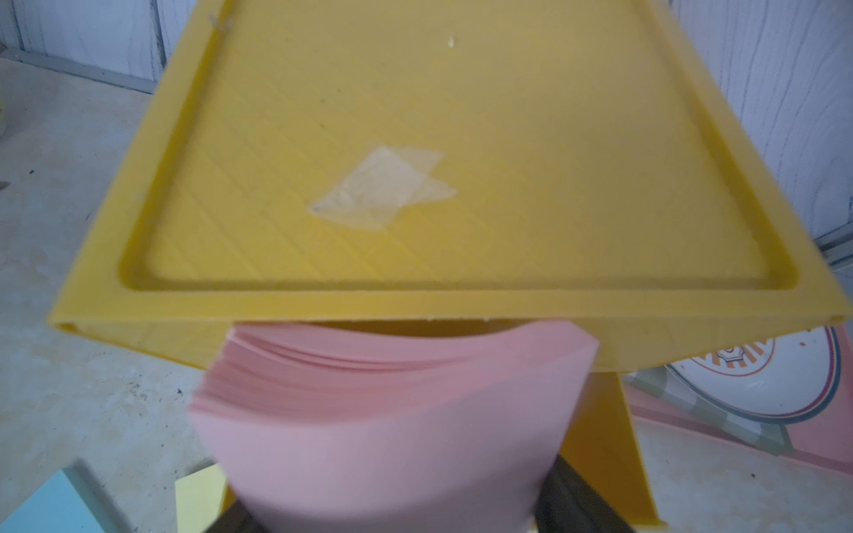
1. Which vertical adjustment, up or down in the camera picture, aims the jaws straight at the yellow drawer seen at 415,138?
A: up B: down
A: up
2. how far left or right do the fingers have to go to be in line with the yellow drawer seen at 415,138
left: 0.3cm
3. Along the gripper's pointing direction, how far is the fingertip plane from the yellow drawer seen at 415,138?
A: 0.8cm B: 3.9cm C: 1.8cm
B: 3.9cm
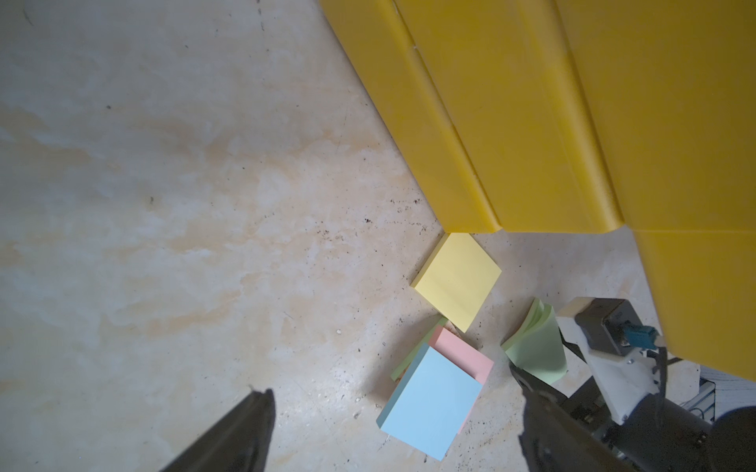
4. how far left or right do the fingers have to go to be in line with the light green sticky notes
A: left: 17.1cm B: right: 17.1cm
B: right: 17.1cm
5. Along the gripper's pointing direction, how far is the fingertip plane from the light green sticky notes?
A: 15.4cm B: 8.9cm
A: 15.4cm
